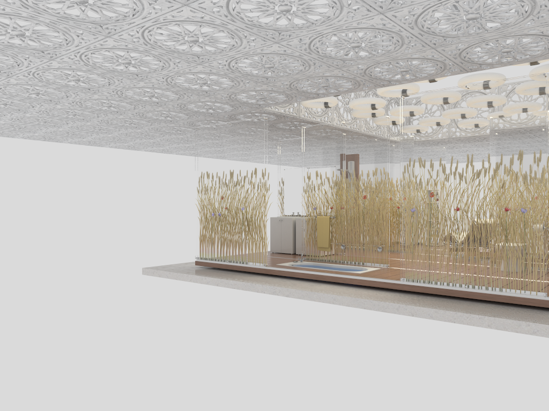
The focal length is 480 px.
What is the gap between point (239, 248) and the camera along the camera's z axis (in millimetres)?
8605

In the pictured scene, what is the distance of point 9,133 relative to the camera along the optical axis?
11.4 metres

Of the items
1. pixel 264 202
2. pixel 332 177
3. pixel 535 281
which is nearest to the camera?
pixel 535 281

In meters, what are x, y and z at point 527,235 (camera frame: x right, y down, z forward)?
(2.99, 0.36, 5.62)

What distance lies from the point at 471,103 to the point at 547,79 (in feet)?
2.80

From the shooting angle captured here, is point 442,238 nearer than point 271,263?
Yes

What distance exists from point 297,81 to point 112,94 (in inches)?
116

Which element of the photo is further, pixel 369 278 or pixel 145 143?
pixel 145 143

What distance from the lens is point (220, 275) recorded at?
830 centimetres

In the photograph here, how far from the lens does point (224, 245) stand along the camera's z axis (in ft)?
29.0

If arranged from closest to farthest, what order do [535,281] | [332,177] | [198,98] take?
1. [535,281]
2. [198,98]
3. [332,177]

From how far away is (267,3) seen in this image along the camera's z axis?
4046mm

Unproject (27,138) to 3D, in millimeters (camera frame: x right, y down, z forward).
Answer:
(-6388, -1727, 12302)

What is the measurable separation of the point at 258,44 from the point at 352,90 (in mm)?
2424

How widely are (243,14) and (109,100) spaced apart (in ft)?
14.0

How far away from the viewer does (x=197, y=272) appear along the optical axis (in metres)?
8.77

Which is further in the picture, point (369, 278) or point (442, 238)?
point (369, 278)

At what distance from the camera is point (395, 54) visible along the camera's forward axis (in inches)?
214

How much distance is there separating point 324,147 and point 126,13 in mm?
5216

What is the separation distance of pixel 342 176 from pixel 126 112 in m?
4.16

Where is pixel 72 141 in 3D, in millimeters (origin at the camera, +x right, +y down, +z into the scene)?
(-5445, -1728, 12824)

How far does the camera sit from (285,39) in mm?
4925

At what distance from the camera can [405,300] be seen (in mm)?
6153
